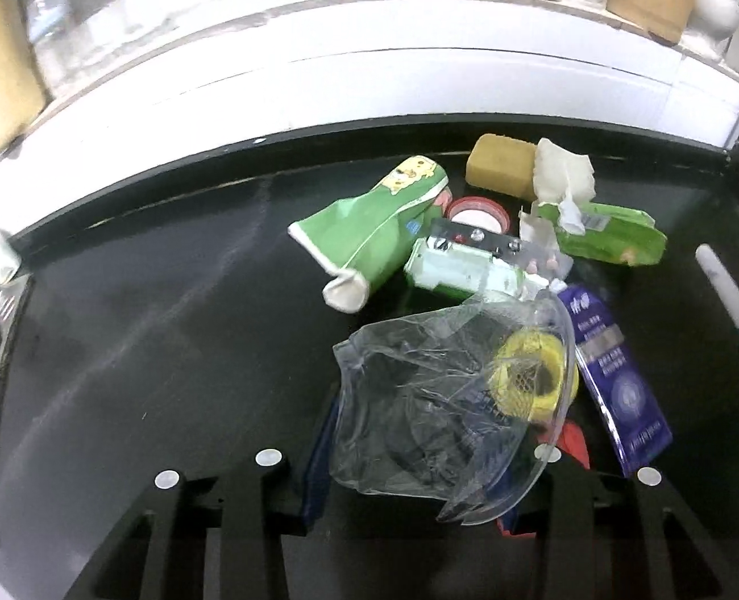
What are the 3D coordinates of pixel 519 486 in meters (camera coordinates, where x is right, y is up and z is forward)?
(0.034, -0.044, 0.068)

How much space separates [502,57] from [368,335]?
0.299m

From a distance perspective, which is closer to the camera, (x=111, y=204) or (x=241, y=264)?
(x=241, y=264)

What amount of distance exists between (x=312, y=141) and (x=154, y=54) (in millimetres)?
191

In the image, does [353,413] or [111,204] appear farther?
[111,204]

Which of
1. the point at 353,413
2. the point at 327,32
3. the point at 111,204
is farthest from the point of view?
the point at 111,204

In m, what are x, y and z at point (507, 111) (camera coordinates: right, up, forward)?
(0.139, 0.198, 0.304)

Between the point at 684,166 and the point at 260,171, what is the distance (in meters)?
0.559

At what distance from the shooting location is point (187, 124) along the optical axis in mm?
290

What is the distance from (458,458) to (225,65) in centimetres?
34.0

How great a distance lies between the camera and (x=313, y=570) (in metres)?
0.157

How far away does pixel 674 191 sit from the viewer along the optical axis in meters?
0.291

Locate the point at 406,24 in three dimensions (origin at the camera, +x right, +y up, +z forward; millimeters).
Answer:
(24, 235, 229)

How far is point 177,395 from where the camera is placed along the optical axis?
0.223 meters

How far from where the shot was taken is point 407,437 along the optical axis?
0.100 m

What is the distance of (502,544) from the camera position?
0.154 metres

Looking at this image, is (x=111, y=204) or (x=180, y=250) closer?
(x=180, y=250)

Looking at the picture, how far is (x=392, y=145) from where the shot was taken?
12.74 inches

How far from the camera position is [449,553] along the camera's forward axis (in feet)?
0.512

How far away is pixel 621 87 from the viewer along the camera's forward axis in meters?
0.256

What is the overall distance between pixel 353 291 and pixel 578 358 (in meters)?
0.150

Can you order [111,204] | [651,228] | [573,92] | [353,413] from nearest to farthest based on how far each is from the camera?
[353,413]
[651,228]
[573,92]
[111,204]

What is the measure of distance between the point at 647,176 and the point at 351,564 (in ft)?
1.589
